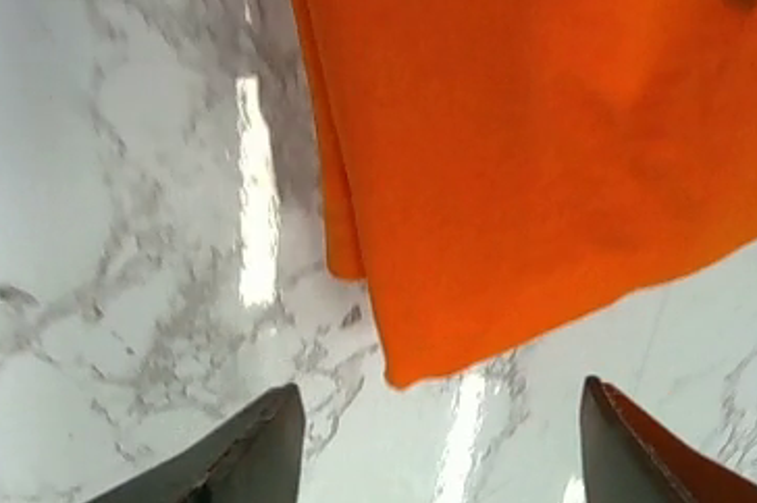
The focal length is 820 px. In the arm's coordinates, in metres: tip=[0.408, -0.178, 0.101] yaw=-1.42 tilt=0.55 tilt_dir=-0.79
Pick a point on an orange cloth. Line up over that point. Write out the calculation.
Orange cloth: at (604, 23)
Going straight down, the gripper lands at: (288, 206)
Offset right in the image: about 0.075 m
Offset up in the image: about 0.045 m
Image right, in the arm's axes = (cos(yaw), sin(yaw)) = (cos(-1.42), sin(-1.42)) = (0.150, -0.989)
Image up, in the arm's axes = (-sin(yaw), cos(yaw)) = (0.989, 0.150)
Move = offset right * image right + offset up * image up = 0.075 * (0.150, -0.989) + 0.045 * (0.989, 0.150) = (0.056, -0.067) m
Target = tip + move = (0.408, -0.178) + (0.056, -0.067) = (0.464, -0.245) m
Length of the move = sqrt(0.056^2 + (-0.067)^2) = 0.087 m
Lined up already (within 0.02 m)? 0.087 >= 0.02, so no
